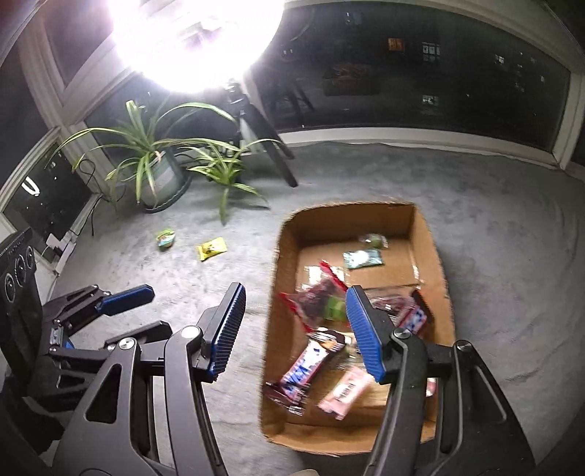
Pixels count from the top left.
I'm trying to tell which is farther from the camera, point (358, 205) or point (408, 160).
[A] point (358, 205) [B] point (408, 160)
[B] point (408, 160)
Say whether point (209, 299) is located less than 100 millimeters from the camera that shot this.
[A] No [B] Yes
[A] No
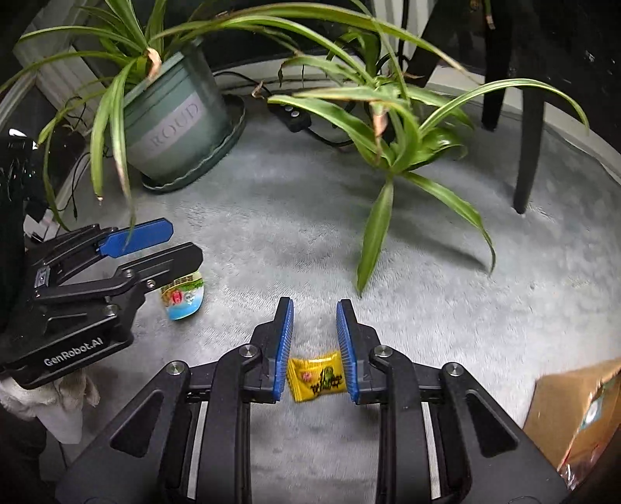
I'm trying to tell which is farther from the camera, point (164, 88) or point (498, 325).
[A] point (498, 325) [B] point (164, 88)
[B] point (164, 88)
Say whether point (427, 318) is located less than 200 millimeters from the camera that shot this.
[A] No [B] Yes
[B] Yes
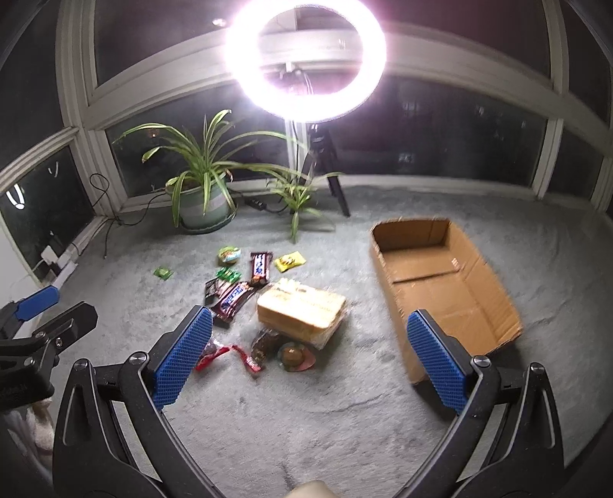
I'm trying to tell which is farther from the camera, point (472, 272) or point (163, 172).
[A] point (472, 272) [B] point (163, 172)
[B] point (163, 172)
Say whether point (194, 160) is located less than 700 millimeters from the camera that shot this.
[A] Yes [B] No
[A] Yes
